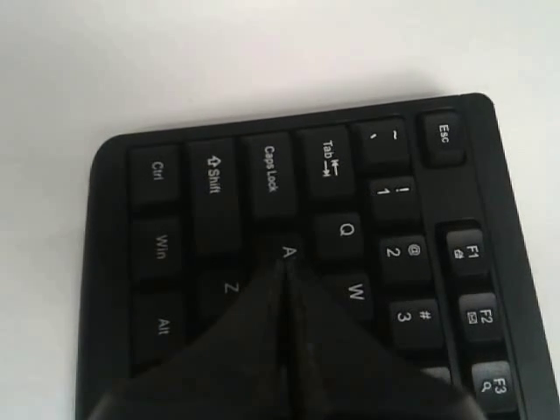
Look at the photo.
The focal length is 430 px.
[INFO] the key at (289, 249) along-axis offset from the jaw tips: 2.0 cm.
[INFO] hand-cam up/down offset from the tool axis to the key at (289, 249): 1.0 cm up.
[INFO] TCP lateral offset to the key at (289, 249): 0.2 cm to the right.
